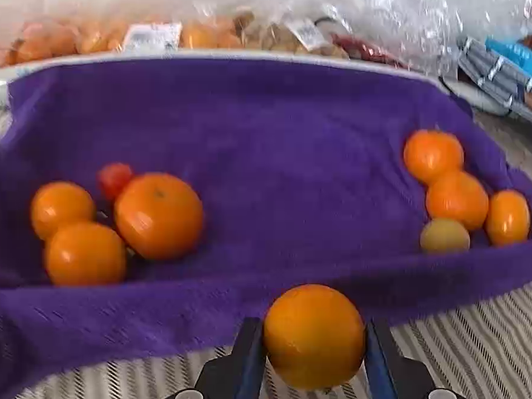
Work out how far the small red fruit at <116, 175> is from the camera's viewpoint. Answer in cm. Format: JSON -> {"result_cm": 17.0}
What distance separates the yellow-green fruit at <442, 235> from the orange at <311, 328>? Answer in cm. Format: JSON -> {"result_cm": 11.7}
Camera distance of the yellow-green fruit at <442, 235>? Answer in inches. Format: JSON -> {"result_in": 7.7}
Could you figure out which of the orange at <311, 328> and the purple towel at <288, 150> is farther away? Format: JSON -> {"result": "purple towel"}
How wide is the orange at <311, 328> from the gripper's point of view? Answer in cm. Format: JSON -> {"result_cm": 3.1}
